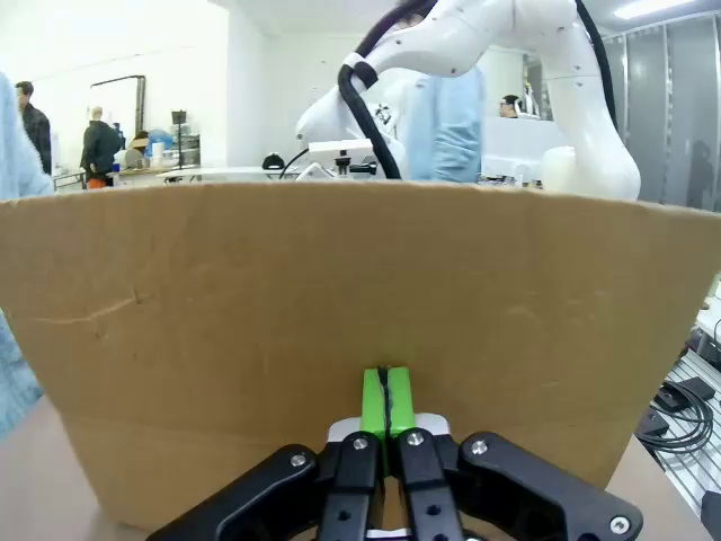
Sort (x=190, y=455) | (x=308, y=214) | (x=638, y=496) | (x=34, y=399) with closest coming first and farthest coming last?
1. (x=308, y=214)
2. (x=190, y=455)
3. (x=638, y=496)
4. (x=34, y=399)

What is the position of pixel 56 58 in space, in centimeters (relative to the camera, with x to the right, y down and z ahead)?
(-385.9, -279.0, 365.0)

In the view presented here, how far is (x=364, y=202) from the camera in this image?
0.384 feet

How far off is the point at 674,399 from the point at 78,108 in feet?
19.54

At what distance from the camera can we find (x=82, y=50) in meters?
3.70

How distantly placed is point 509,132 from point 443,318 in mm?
2402

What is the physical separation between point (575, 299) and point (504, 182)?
2.42 metres

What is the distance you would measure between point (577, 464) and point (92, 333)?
254 millimetres

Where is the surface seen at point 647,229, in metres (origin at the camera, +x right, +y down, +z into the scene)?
(0.107, -0.017, 0.124)

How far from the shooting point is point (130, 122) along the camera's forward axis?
4305mm

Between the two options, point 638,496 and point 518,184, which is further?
point 518,184

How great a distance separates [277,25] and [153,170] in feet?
7.09

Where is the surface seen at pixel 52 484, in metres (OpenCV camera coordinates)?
(-0.245, 0.167, 0.229)

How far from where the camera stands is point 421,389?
0.15 m

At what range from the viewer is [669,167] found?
258.1 cm

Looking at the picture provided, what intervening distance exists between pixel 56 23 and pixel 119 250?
592.8 centimetres

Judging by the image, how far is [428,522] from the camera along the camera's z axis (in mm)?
73

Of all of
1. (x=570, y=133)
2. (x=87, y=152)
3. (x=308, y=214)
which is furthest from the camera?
(x=87, y=152)

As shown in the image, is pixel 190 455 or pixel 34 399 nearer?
pixel 190 455

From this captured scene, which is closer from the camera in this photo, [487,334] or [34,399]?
[487,334]

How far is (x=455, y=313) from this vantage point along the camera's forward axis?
0.14 meters

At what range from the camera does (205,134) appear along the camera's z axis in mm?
3924

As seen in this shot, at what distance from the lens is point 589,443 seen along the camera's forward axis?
0.19 m
